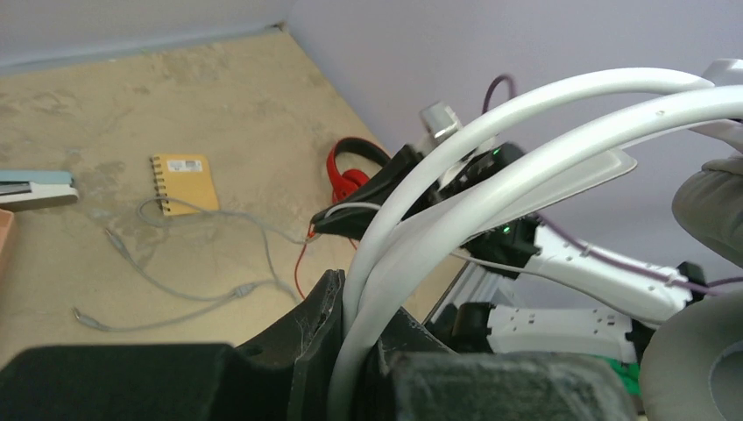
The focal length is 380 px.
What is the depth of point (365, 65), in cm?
86.0
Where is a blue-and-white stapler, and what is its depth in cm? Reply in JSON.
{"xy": [31, 189], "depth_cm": 45.8}
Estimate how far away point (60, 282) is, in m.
0.453
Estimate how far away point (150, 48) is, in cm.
67.6
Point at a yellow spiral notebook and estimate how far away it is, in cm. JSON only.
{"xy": [184, 183], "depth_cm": 58.5}
